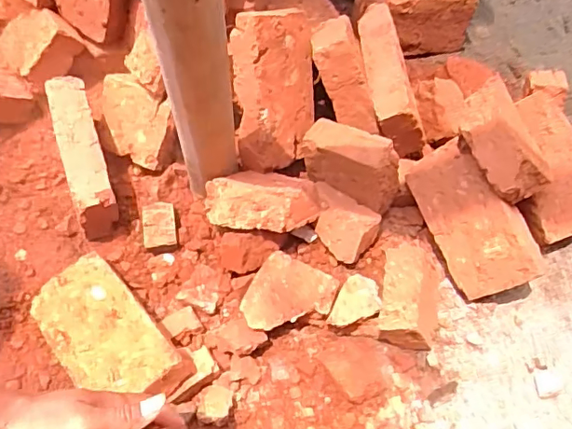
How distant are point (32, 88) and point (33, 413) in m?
0.550

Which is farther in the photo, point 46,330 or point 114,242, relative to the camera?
point 114,242

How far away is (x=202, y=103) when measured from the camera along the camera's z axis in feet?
1.722

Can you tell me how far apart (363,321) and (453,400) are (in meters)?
0.142

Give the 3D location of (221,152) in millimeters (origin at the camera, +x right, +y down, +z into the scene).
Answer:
(-78, -75, 634)

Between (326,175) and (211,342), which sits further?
(326,175)

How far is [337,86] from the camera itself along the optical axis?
0.671 meters

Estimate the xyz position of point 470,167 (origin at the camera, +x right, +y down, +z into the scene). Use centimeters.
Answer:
(23.0, -5.8, 65.3)

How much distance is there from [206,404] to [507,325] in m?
0.393

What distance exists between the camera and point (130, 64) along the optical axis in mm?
687

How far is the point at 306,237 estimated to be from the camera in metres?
0.726

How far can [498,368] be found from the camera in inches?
25.86

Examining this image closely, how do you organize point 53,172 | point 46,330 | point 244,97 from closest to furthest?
point 46,330 < point 244,97 < point 53,172

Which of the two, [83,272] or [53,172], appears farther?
[53,172]

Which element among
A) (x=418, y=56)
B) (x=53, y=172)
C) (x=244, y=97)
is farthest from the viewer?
(x=418, y=56)

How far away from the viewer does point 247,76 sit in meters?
0.650

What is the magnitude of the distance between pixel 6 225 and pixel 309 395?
0.464 m

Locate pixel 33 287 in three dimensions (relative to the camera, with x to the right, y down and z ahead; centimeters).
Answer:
(-32.4, 9.4, 67.3)

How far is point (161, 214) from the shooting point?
692 millimetres

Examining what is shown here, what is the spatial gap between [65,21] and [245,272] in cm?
48.0

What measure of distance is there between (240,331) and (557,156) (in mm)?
482

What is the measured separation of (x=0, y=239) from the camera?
2.314 ft

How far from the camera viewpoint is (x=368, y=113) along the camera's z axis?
687 mm
